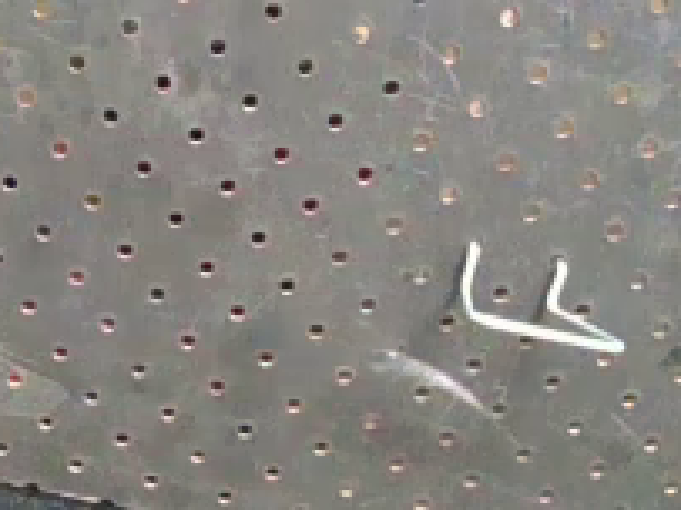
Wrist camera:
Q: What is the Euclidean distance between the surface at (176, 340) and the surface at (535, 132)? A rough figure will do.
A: About 12 centimeters.
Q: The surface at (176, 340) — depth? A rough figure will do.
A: It's about 35 centimeters away.
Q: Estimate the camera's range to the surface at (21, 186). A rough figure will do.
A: About 32 centimeters.
